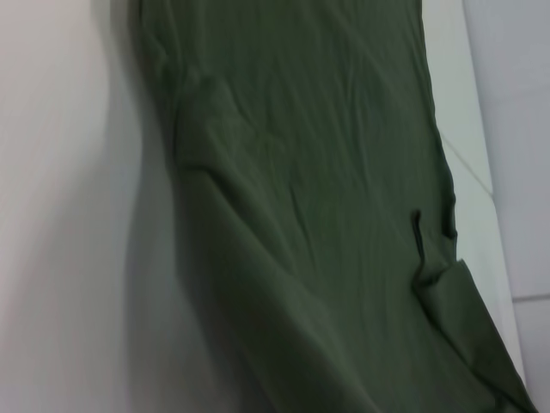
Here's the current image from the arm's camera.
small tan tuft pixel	Not in the image.
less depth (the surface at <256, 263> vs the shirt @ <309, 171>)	The surface at <256, 263>.
